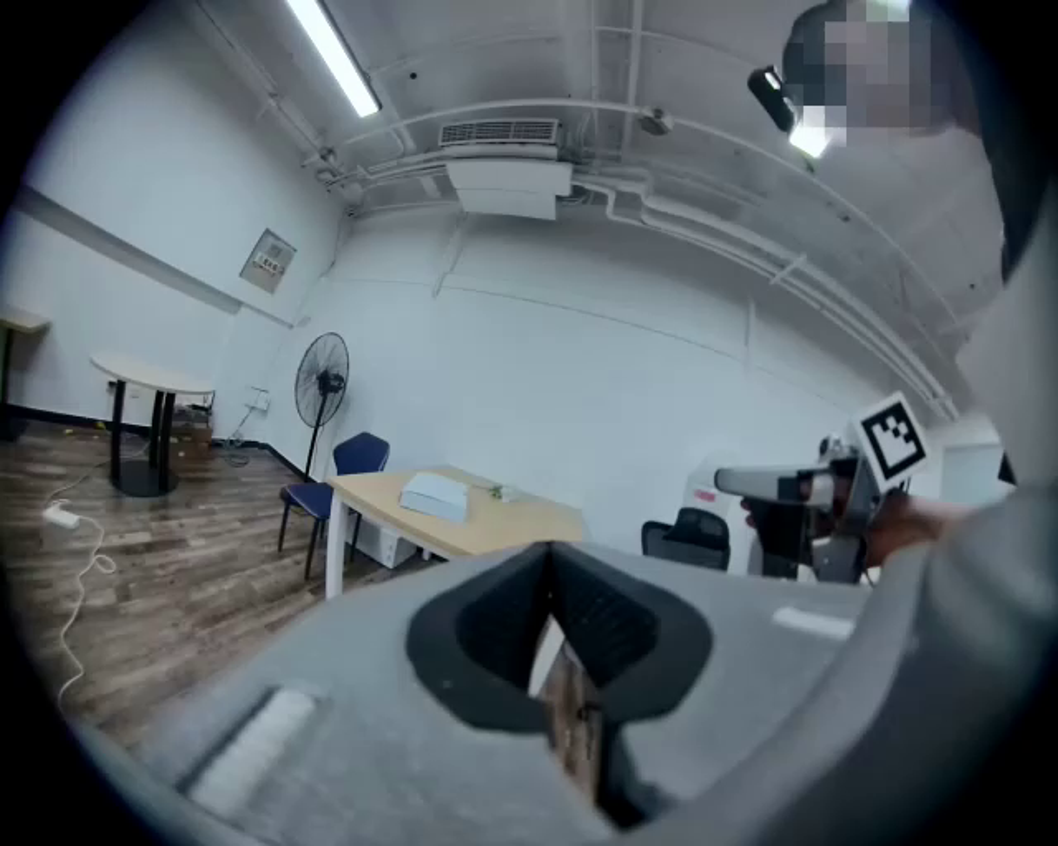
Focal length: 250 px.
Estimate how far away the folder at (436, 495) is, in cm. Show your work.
Actual size ~ 25.6 cm
Opposite edges: (404, 487), (467, 504)
Size in the image = sqrt((467 - 404)**2 + (504 - 487)**2) = 65 px
Depth = focal length * actual size / size in the image = 250 * 25.6 / 65 = 98.5 cm
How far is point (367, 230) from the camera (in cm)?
245.7
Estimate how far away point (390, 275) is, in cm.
228.0
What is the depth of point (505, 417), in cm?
191.5
